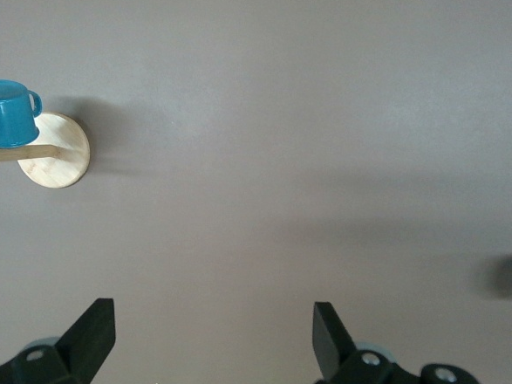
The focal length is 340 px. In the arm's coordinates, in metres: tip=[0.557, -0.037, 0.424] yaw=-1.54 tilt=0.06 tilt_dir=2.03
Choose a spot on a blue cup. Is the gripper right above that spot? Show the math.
Blue cup: pixel (4, 113)
Going straight down, the gripper lands at: (244, 200)
Offset right in the picture ≈ -0.304 m
Offset up in the picture ≈ 0.139 m
Picture right, in the arm's axes = (cos(yaw), sin(yaw)) = (cos(-1.54), sin(-1.54)) = (0.031, -1.000)
Picture up, in the arm's axes = (-sin(yaw), cos(yaw)) = (1.000, 0.031)
Move = offset right · picture right + offset up · picture up = -0.304 · (0.031, -1.000) + 0.139 · (1.000, 0.031) = (0.130, 0.308) m
New position = tip + move = (0.557, -0.037) + (0.130, 0.308) = (0.687, 0.271) m
Length of the move = √(0.130² + 0.308²) = 0.334 m
Lined up (within 0.02 m)? 0.334 ≥ 0.02, so no
